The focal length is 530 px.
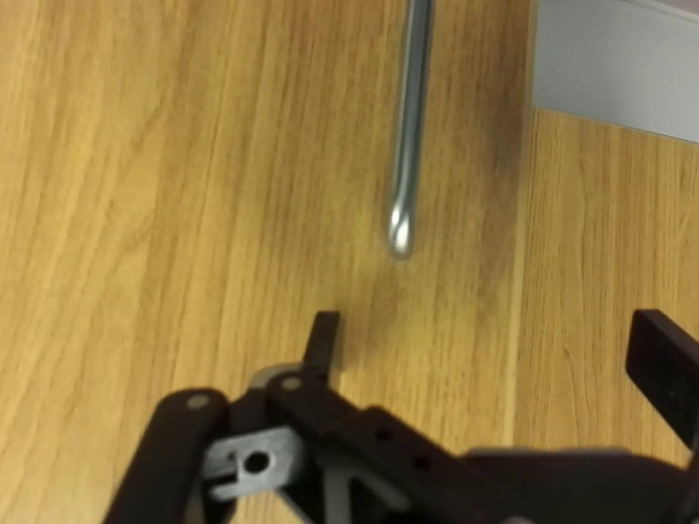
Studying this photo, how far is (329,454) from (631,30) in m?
0.910

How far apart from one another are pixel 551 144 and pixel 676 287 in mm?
135

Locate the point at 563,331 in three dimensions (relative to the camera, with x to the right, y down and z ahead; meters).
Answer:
(0.138, 0.045, 0.338)

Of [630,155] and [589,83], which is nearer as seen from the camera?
[630,155]

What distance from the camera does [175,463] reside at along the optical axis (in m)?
0.092

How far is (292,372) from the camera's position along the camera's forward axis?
0.389 feet

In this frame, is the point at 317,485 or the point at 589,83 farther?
the point at 589,83

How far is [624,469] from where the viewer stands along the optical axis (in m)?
0.089

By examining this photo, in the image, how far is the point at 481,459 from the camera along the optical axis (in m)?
0.093

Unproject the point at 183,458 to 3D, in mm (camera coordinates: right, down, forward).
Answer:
(-28, 34, 93)

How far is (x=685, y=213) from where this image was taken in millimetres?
371

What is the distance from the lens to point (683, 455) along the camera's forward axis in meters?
0.349

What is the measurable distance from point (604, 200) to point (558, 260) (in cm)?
5.8

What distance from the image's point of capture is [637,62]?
0.791 m

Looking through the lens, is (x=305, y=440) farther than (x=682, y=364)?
No

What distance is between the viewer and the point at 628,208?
1.180 feet

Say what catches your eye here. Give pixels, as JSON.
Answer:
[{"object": "wooden cabinet door", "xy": [150, 182]}, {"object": "straight metal bar handle", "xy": [408, 124]}]

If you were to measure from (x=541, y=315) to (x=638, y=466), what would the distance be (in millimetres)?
256
